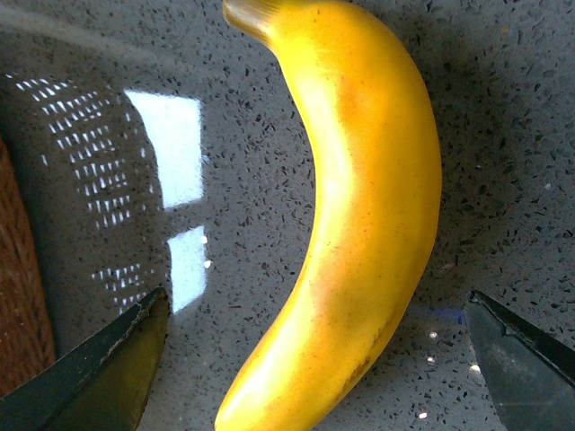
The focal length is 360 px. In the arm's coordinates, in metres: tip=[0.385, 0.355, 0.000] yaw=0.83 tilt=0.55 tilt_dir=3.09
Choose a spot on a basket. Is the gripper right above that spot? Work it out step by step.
Basket: pixel (27, 340)
Where the gripper would land: (325, 289)
Offset right in the image ≈ -0.179 m
Offset up in the image ≈ -0.061 m
Image right, in the arm's axes = (cos(yaw), sin(yaw)) = (cos(0.83), sin(0.83)) = (0.675, 0.738)
Image up, in the arm's axes = (-sin(yaw), cos(yaw)) = (-0.738, 0.675)
Move = offset right · image right + offset up · image up = -0.179 · (0.675, 0.738) + (-0.061) · (-0.738, 0.675) = (-0.076, -0.173) m
Goal = tip + move = (0.385, 0.355) + (-0.076, -0.173) = (0.309, 0.182) m
Length of the move = √((-0.076)² + (-0.173)²) = 0.189 m
Lined up (within 0.02 m)? 0.189 ≥ 0.02, so no
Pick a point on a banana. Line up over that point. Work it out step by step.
Banana: pixel (356, 85)
Where the gripper would land: (325, 289)
Offset right in the image ≈ 0.008 m
Offset up in the image ≈ 0.058 m
Image right, in the arm's axes = (cos(yaw), sin(yaw)) = (cos(0.83), sin(0.83)) = (0.675, 0.738)
Image up, in the arm's axes = (-sin(yaw), cos(yaw)) = (-0.738, 0.675)
Move = offset right · image right + offset up · image up = 0.008 · (0.675, 0.738) + 0.058 · (-0.738, 0.675) = (-0.037, 0.045) m
Goal = tip + move = (0.385, 0.355) + (-0.037, 0.045) = (0.348, 0.400) m
Length of the move = √((-0.037)² + 0.045²) = 0.058 m
Lined up already (within 0.02 m)? 0.058 ≥ 0.02, so no
